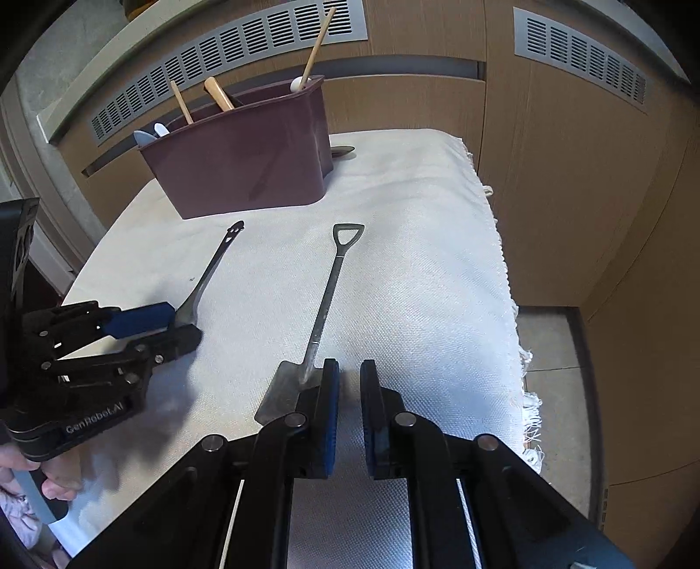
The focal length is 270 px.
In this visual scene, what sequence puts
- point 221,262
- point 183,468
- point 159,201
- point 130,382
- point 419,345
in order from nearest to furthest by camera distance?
point 183,468 < point 130,382 < point 419,345 < point 221,262 < point 159,201

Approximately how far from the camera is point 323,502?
9.4 centimetres

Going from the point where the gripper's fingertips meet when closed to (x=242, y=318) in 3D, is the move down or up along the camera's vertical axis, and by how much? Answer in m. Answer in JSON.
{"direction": "up", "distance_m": 0.023}

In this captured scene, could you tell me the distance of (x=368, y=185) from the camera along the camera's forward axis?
0.231 metres

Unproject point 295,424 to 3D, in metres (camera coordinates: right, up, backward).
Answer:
(-0.016, -0.039, -0.075)

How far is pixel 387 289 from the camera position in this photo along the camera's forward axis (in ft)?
0.509

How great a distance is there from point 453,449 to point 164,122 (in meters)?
0.558

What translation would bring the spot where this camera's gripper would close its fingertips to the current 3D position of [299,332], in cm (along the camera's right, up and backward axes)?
(-2.9, 1.6, -2.2)

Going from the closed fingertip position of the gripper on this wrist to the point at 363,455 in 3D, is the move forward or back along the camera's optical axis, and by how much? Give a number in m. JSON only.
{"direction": "back", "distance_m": 0.024}

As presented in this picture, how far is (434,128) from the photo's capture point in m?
0.305

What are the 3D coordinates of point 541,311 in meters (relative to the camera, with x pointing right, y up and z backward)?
(0.576, -0.045, -0.655)

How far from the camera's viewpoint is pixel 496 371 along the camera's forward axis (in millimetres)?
118

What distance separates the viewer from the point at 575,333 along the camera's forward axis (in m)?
0.588

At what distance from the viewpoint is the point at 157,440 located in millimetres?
116

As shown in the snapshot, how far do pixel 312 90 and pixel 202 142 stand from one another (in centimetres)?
10.1

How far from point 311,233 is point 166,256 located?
15.4 cm

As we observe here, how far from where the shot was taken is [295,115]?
16.4cm

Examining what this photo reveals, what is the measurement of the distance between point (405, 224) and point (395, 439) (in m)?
0.150

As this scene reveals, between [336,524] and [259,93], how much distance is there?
331 mm

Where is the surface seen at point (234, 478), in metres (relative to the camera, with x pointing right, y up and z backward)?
(-0.034, -0.054, -0.061)

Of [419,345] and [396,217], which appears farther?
[396,217]

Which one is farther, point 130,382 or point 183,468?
point 130,382

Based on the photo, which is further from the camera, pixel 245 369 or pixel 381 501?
pixel 245 369

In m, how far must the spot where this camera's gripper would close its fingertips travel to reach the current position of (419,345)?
0.036

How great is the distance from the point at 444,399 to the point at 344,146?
0.284 meters

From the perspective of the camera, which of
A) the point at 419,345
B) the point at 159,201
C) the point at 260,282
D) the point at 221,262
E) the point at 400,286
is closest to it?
the point at 419,345

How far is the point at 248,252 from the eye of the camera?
0.663 feet
